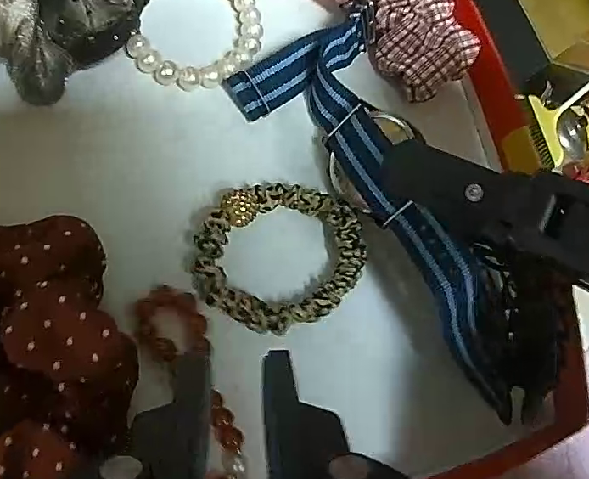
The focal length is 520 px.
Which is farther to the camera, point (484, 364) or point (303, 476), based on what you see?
point (484, 364)

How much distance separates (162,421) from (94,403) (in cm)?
4.7

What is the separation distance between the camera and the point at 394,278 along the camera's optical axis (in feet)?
0.696

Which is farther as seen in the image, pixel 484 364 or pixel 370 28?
pixel 370 28

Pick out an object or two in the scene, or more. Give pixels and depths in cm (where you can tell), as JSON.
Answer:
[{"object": "red-rimmed white tray", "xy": [109, 138], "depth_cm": 18.0}, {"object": "red bead bracelet", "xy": [171, 315]}, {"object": "leopard bracelet", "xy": [279, 258]}, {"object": "pearl bracelet", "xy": [199, 37]}, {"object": "brown dotted scrunchie", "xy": [15, 318], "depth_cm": 11.9}, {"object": "plaid scrunchie", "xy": [403, 21], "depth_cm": 23.2}]

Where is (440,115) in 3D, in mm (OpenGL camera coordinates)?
(75, 63, -255)

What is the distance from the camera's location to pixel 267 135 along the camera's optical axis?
0.208m

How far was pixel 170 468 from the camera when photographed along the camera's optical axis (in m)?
0.079

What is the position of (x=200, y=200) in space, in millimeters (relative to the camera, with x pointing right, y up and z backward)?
(-34, 14, -188)

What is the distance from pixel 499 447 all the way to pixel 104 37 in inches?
9.21

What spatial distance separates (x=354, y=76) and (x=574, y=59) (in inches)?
65.96

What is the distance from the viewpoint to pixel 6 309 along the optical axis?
0.398 ft

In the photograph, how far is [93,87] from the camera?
183 mm

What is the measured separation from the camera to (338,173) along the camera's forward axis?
8.37 inches

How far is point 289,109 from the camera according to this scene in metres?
0.217

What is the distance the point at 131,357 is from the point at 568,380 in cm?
20.1

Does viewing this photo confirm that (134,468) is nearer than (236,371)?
Yes

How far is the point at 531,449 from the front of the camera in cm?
20.5
